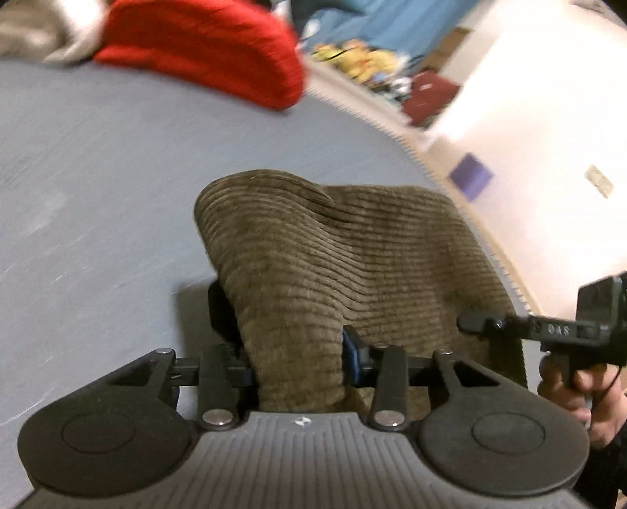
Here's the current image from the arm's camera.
depth to the spot at <373, 132> (cm): 123.2
more remote of the spot at <540, 235> and the spot at <539, 307>: spot at <540, 235>
greater camera distance (the spot at <128, 438>, the spot at <303, 75>): spot at <303, 75>
the spot at <350, 105> camera range (cm): 133.1
real distance the spot at <539, 307> to the spot at <350, 105> (cm): 127.4
Euclidean the spot at <303, 75>–the spot at <373, 132> (cm): 65.6
the spot at <345, 29> z distance from camera (cm): 147.7
